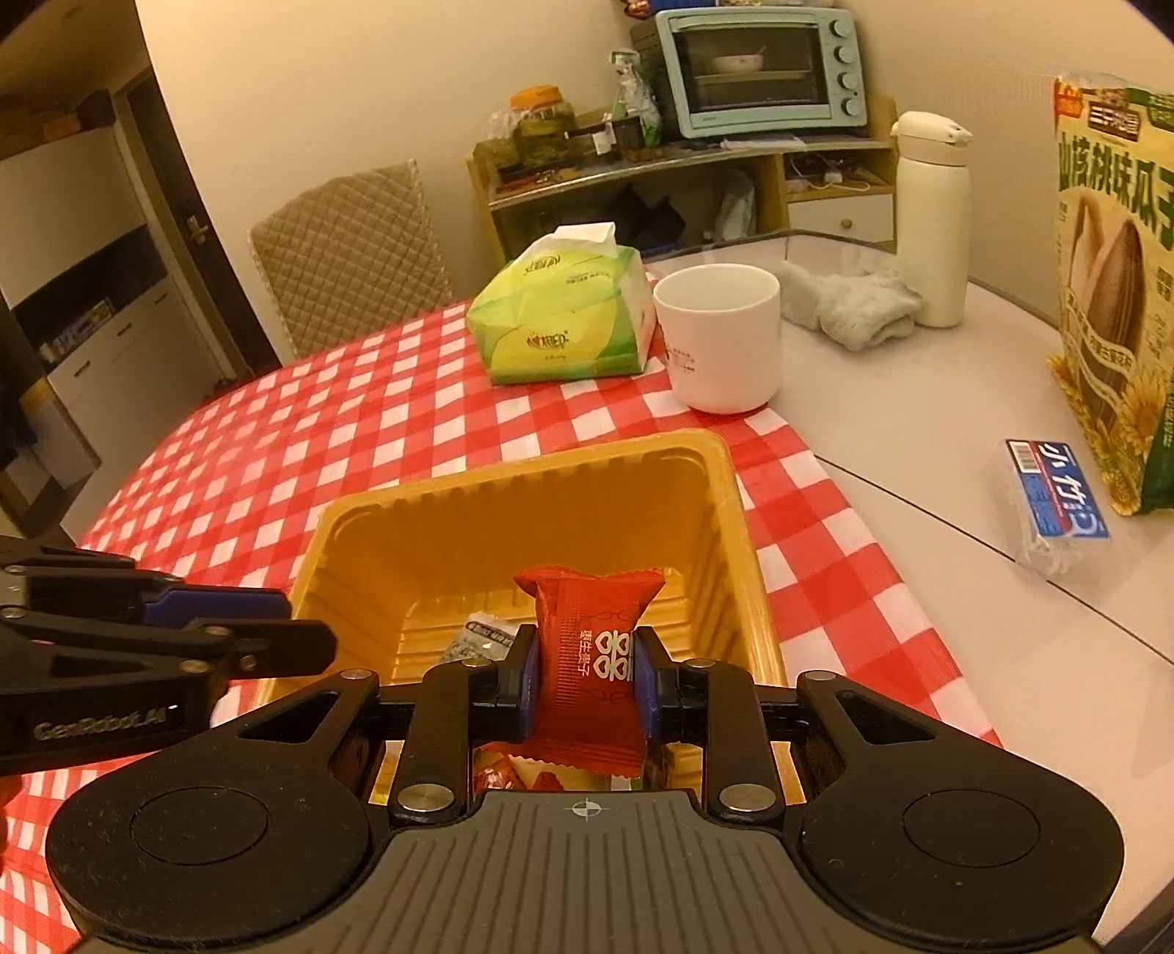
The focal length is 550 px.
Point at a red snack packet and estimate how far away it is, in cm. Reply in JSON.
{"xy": [585, 720], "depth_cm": 12.8}
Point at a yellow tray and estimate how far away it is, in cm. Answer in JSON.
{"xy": [397, 568], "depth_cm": 29.4}
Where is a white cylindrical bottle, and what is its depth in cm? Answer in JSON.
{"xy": [931, 170], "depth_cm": 30.5}
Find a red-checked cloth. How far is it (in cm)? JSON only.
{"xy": [230, 501], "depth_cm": 45.4}
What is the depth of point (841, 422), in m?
0.337
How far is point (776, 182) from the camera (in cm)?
92.8
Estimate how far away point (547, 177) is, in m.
0.942
